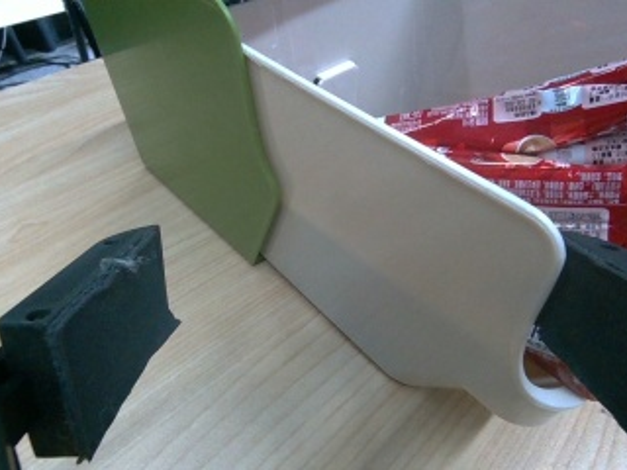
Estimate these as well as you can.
Q: Please determine whether pixel (516, 226) is closer to the camera than pixel (336, 396).
(a) No
(b) Yes
A: b
Q: Determine whether pixel (563, 81) is positioned farther from the camera than pixel (457, 55).
(a) Yes
(b) No
A: b
Q: Need to know the nearer one: pixel (124, 128) or pixel (212, 333).
(a) pixel (212, 333)
(b) pixel (124, 128)
A: a
Q: What depth does the camera see pixel (49, 228) at?
(a) 24.2 cm
(b) 40.4 cm
(c) 8.7 cm
(d) 14.5 cm
A: a
